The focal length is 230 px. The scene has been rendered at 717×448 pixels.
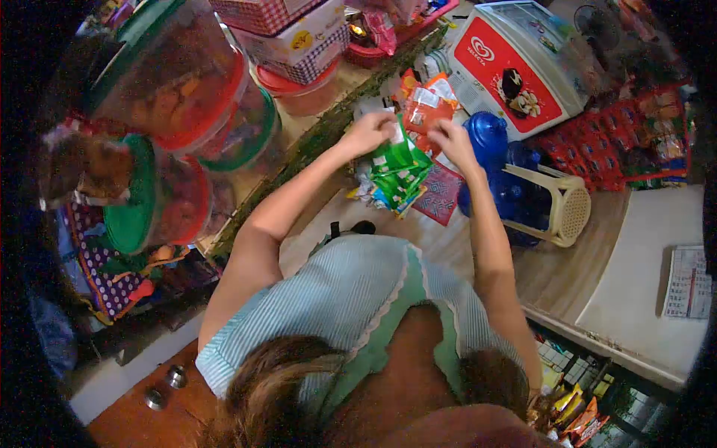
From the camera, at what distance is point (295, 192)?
0.343 m

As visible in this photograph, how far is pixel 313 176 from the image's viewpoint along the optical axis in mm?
349

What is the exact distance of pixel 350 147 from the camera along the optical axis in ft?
1.189

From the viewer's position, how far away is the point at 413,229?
4.403ft

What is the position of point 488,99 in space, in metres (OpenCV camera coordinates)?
(0.680, -0.711, 1.060)

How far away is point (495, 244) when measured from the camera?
14.16 inches

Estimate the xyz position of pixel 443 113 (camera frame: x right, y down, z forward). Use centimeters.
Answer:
(20.0, -30.2, 56.2)

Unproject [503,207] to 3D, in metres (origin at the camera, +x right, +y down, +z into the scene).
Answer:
(0.658, -0.077, 1.002)

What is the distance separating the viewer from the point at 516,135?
3.353ft

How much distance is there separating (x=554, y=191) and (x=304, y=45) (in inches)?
38.82

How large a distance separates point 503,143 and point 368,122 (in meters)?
1.025

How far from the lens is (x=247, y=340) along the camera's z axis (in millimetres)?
146

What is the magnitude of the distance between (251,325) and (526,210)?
110.2 cm

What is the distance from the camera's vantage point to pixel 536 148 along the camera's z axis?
3.152ft

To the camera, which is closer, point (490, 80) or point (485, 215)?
point (485, 215)

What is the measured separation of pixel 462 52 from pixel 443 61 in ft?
2.315

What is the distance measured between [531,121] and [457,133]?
92.2 cm

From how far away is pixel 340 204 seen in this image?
1.292m

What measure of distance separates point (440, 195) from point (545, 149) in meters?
0.722
